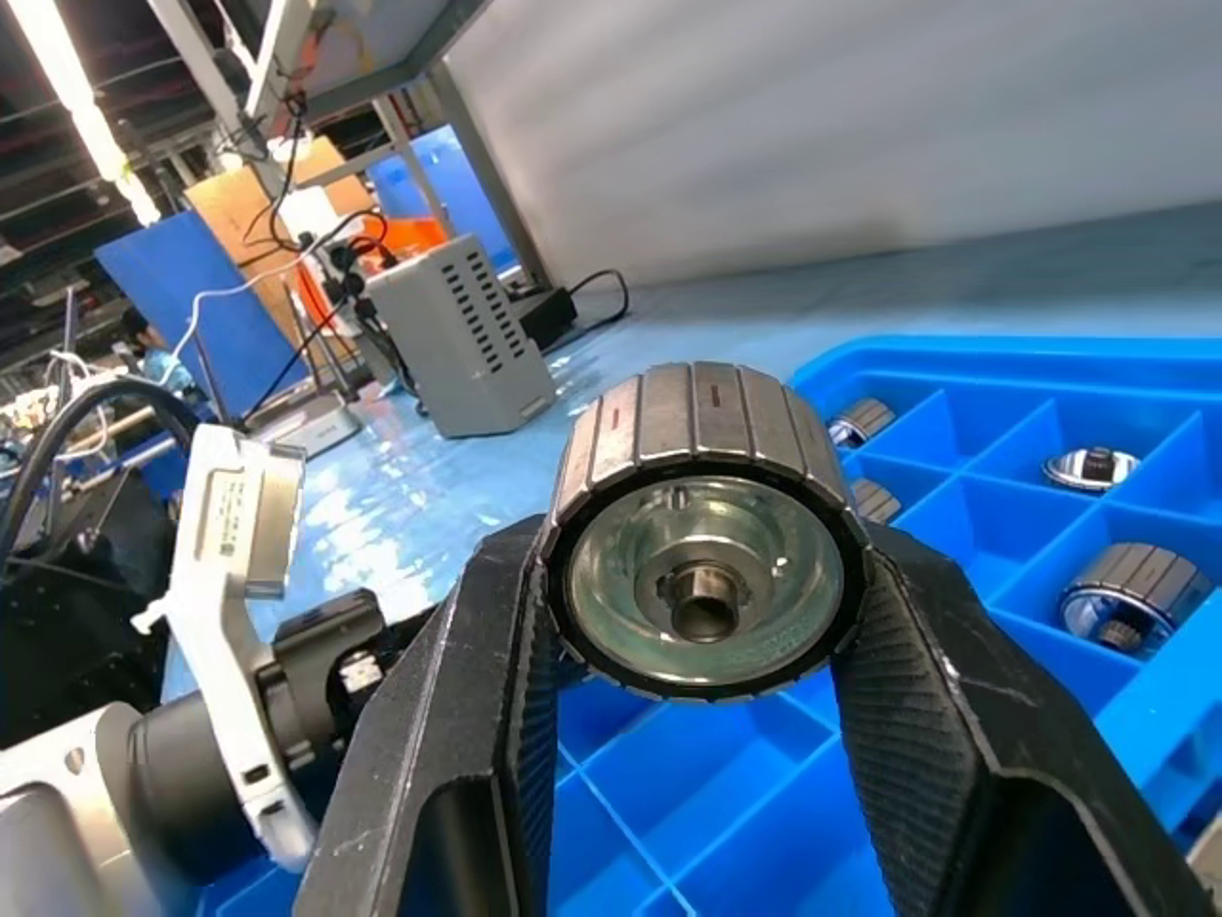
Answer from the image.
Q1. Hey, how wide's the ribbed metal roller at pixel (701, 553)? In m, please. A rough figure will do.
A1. 0.03

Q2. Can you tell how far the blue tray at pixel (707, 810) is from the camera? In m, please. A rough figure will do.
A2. 0.22

